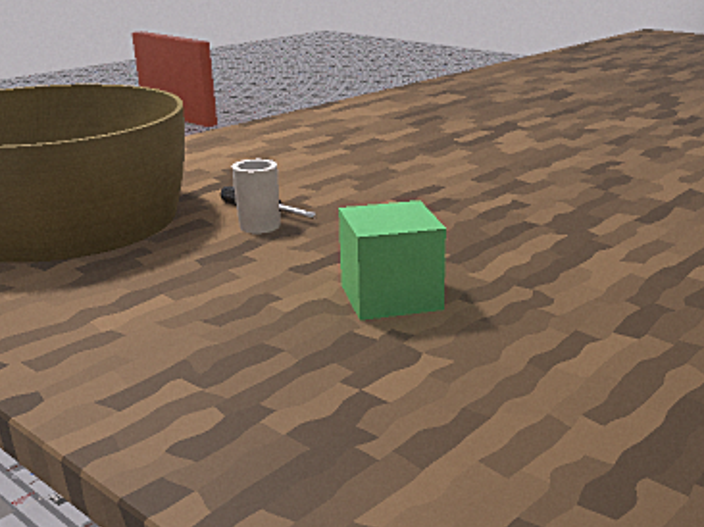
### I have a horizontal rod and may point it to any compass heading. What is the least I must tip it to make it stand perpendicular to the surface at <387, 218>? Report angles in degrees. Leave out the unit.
90

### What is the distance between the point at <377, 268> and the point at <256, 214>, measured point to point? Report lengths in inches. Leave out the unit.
7.3

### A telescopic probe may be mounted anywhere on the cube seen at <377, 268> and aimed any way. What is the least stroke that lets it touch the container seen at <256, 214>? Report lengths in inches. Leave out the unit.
4.8

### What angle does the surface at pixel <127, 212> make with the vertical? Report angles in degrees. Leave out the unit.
14

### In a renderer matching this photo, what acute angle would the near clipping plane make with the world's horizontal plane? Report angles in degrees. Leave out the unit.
67

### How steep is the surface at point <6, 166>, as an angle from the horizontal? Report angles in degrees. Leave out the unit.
87

